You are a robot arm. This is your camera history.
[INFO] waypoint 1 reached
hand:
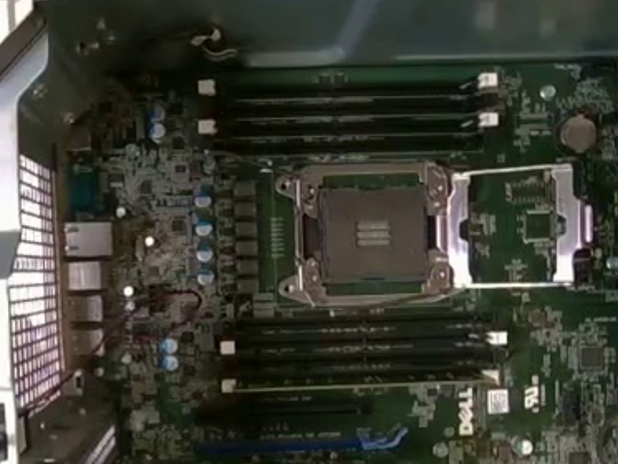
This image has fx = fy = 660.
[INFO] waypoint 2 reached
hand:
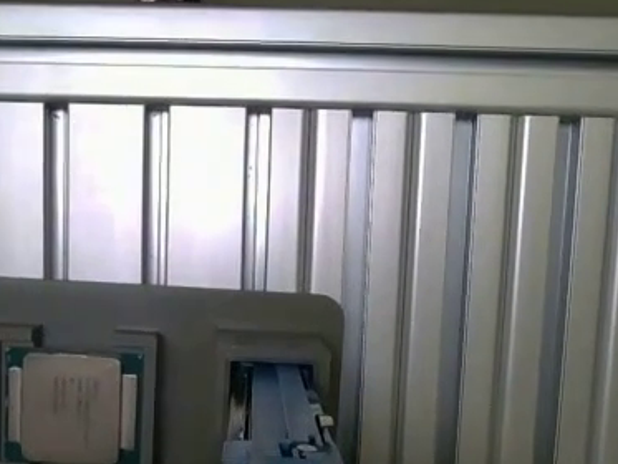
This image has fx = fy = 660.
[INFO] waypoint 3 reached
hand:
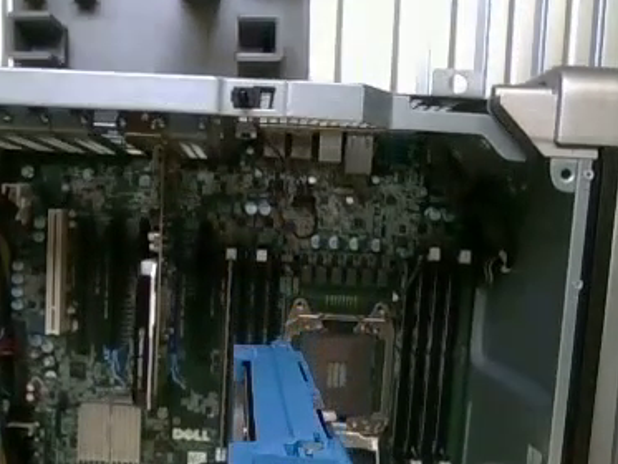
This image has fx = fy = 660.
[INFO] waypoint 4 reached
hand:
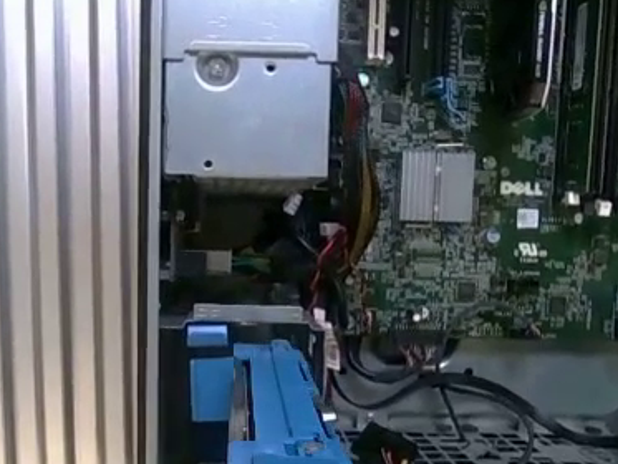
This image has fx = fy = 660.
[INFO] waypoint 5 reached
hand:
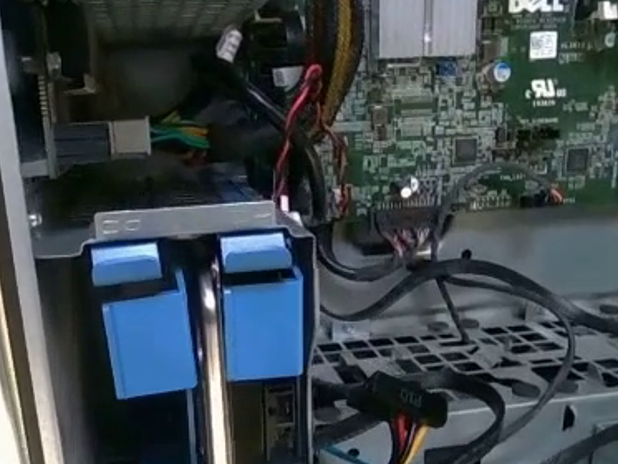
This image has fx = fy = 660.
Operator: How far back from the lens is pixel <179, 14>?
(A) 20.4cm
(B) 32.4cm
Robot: A
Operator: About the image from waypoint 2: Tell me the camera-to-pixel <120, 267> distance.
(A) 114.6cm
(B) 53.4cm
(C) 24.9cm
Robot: C
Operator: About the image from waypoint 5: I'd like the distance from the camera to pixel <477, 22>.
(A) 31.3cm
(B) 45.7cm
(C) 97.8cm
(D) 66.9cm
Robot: A
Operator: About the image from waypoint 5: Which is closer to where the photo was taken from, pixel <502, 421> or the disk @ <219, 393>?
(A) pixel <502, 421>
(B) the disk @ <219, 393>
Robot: B
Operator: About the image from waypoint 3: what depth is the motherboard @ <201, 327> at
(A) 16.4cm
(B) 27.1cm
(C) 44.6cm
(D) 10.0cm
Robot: C
